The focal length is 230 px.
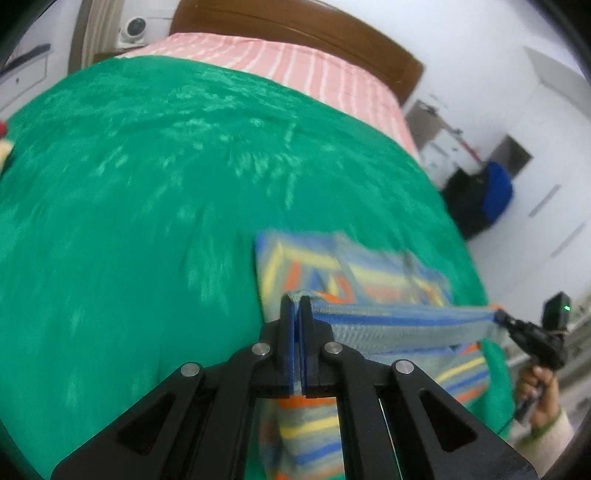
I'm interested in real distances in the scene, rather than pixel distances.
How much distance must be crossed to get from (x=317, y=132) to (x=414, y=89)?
154.0cm

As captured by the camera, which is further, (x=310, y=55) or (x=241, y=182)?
(x=310, y=55)

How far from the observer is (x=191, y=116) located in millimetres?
359

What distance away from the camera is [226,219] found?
0.267m

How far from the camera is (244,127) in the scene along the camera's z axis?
40.6cm

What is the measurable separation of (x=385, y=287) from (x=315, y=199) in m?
0.176

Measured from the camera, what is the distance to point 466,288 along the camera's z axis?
0.443 m

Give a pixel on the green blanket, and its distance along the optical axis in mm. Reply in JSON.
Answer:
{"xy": [147, 184], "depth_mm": 242}

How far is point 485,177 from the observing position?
1363 millimetres

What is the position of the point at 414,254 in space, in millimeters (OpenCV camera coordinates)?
(239, 21, 408)

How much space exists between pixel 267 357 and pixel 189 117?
17.44 inches

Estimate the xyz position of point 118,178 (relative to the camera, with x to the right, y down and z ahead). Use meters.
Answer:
(-0.233, -0.085, 0.225)

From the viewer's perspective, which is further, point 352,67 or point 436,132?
point 436,132

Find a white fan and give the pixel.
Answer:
(135, 27)

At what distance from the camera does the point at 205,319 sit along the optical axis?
0.193 meters

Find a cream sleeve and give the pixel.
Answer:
(554, 439)

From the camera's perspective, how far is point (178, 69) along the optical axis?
1.565ft

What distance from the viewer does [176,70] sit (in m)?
0.472

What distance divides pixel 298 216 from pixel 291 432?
0.884ft

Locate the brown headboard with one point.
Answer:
[295,26]

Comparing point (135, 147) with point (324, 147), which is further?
point (324, 147)
